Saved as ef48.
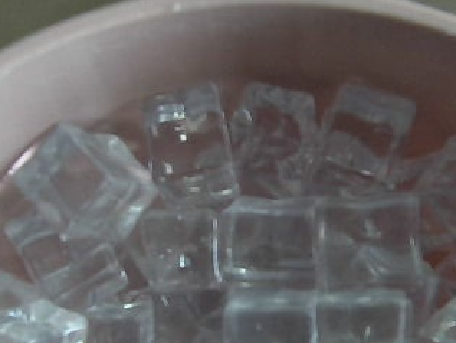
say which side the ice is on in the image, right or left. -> left
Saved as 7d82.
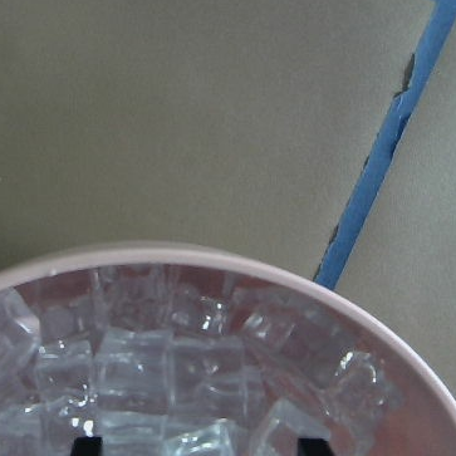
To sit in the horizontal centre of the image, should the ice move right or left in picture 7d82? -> right
